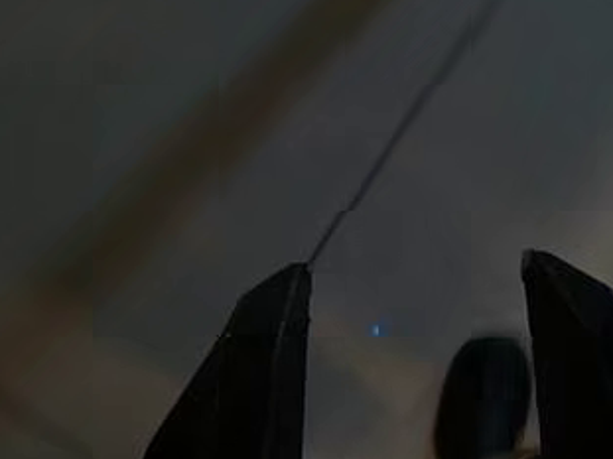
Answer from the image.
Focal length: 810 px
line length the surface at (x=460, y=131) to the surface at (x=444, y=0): 112mm.
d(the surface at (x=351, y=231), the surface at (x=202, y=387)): 606mm.
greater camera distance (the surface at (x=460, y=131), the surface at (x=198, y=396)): The surface at (x=460, y=131).
